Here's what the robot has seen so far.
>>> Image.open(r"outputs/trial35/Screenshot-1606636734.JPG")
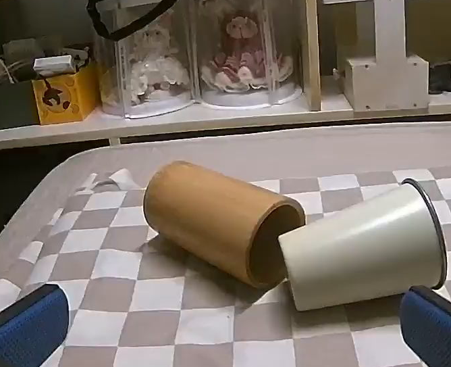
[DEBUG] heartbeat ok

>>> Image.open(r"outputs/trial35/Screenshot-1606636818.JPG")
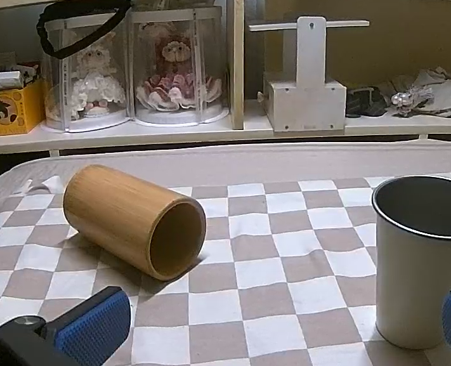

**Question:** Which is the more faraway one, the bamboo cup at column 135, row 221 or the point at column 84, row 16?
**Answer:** the point at column 84, row 16

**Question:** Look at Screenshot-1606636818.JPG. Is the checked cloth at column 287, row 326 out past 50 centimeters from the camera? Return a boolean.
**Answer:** False

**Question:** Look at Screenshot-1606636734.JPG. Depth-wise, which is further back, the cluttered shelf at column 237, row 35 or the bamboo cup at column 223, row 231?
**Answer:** My answer is the cluttered shelf.

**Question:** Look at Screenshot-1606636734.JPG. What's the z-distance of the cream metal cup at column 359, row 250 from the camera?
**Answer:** It's about 32.3 centimeters away.

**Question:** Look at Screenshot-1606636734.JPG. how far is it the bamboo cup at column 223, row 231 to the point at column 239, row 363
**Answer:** 9.8 centimeters

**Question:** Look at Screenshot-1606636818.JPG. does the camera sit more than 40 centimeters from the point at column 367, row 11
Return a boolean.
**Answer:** True

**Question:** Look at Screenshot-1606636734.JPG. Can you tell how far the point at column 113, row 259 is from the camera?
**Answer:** Around 42.9 centimeters.

